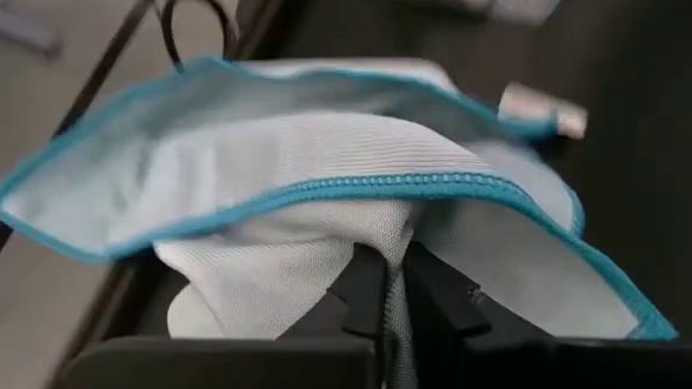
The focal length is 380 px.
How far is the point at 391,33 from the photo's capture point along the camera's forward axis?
278 millimetres

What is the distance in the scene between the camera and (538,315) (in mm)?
120

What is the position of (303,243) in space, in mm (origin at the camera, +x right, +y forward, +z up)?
(-13, 115, -15)

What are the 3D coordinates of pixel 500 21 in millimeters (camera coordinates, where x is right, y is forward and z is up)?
(109, 266, 122)

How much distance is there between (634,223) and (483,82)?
0.126m

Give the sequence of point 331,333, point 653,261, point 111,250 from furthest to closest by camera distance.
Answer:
point 111,250
point 653,261
point 331,333

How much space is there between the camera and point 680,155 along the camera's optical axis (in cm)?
21.9

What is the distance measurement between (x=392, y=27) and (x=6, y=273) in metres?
1.531

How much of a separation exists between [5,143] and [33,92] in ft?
0.710

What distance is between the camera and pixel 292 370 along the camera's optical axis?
3.4 cm

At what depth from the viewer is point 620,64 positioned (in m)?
0.241

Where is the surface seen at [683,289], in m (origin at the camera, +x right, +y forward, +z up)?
(0.184, 0.199, -0.052)

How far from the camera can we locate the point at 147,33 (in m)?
1.446

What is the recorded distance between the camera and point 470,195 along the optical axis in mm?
96

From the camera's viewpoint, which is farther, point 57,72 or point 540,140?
point 57,72

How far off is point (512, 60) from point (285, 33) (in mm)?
168

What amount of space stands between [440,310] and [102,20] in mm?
1864

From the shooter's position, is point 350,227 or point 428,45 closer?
point 350,227

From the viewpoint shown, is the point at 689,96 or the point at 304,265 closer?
the point at 304,265

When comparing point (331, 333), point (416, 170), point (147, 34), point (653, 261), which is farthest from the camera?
point (147, 34)

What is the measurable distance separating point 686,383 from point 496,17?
28.4cm

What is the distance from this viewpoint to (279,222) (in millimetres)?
116

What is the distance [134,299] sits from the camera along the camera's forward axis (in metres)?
0.248
